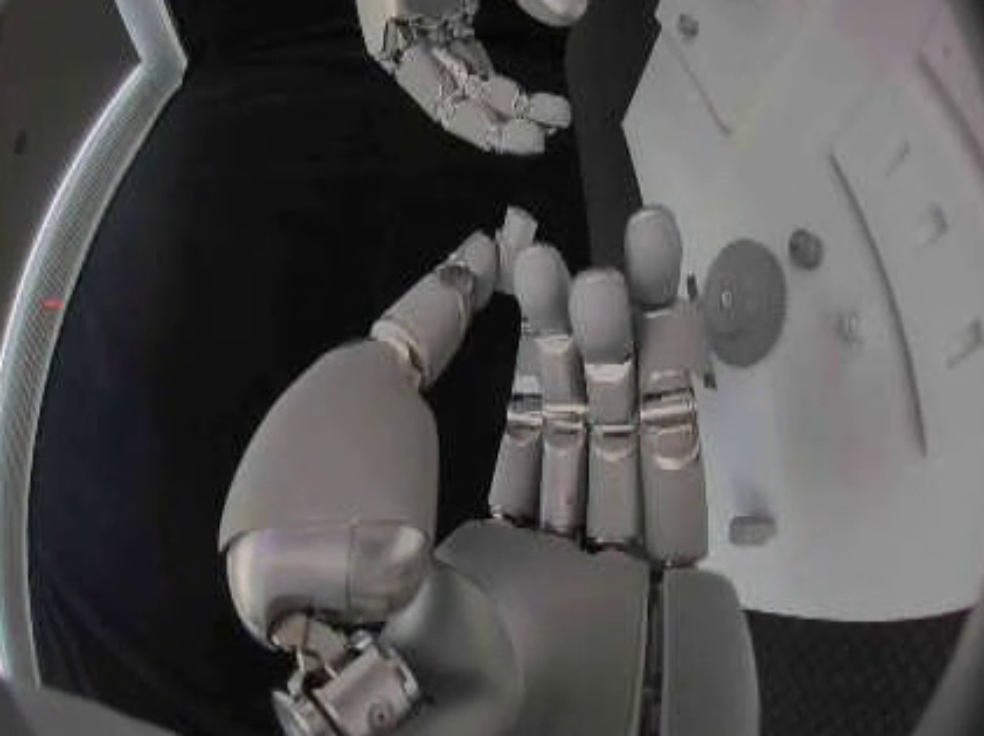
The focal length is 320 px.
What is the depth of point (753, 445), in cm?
13.8
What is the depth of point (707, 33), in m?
0.151
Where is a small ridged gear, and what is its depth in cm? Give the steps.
Location: (744, 293)
Endpoints: (744, 239), (744, 365)
Apparent size = 365 - 239 = 126 px
True size ~ 5.9 cm
Depth = focal length * true size / apparent size = 320 * 5.9 / 126 = 15.0 cm
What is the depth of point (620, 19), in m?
0.311
